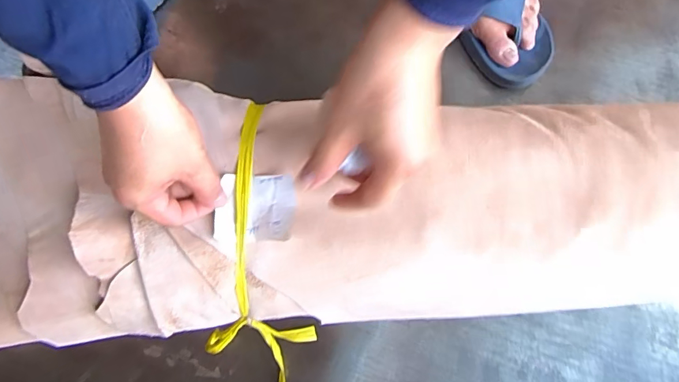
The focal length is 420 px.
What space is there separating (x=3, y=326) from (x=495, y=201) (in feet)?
1.46

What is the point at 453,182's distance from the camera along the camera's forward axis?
0.36 m

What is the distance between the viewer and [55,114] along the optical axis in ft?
1.33

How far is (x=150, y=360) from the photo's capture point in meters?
0.43

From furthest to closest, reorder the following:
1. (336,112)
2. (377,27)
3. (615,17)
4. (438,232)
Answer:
(615,17) > (438,232) > (336,112) > (377,27)

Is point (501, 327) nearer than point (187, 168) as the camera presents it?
No

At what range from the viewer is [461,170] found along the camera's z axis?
1.209 ft

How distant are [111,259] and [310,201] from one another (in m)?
0.17

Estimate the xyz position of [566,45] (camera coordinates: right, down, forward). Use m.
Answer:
(0.291, -0.186, 0.564)

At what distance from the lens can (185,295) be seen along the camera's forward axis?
13.64 inches

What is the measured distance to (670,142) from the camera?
1.262 feet

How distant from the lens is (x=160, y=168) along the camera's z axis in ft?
0.93

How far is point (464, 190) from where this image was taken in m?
0.36

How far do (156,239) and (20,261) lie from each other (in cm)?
14.4

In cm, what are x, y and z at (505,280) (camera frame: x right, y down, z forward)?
(14.3, 7.8, 36.9)

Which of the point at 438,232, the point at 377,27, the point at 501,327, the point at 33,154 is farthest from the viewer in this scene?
the point at 501,327

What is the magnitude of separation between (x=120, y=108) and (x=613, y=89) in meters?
0.55

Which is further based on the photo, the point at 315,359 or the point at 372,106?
the point at 315,359

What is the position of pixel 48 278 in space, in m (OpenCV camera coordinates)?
(-0.250, 0.076, 0.352)

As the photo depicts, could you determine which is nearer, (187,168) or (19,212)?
(187,168)

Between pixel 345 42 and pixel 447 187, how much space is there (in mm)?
273

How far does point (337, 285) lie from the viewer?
0.35 metres

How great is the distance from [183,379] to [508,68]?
512 mm
